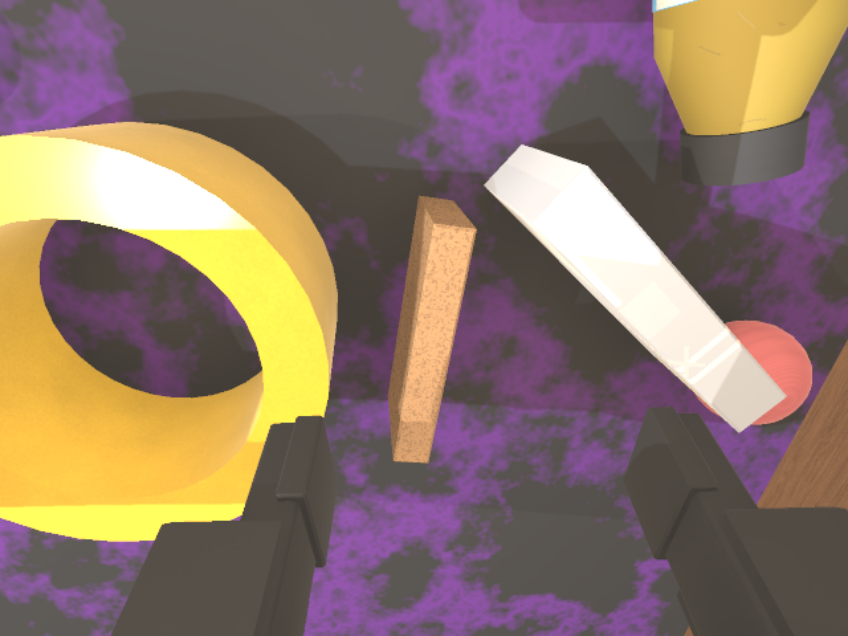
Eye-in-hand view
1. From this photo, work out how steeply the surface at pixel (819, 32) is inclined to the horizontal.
approx. 21°
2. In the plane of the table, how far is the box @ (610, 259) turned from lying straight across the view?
approx. 43°
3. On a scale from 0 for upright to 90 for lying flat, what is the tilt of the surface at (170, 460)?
approx. 0°
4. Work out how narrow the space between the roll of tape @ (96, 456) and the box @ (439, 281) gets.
approx. 2 cm
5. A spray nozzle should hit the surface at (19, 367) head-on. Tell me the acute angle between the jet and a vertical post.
approx. 90°
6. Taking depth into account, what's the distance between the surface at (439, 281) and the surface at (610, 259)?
approx. 4 cm
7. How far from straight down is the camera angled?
approx. 26°
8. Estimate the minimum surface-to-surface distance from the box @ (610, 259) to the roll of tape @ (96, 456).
approx. 5 cm
